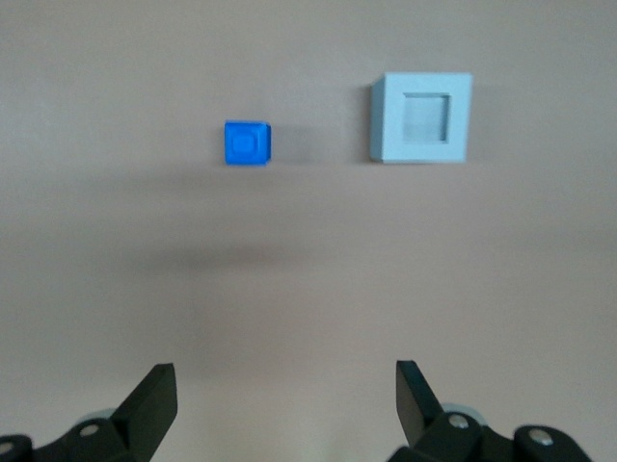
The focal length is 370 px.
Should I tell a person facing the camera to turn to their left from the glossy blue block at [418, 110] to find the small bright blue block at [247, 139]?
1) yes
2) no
2) no
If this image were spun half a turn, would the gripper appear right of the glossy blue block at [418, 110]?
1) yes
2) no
1) yes
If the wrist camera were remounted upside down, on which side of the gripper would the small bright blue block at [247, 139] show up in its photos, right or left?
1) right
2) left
1) right
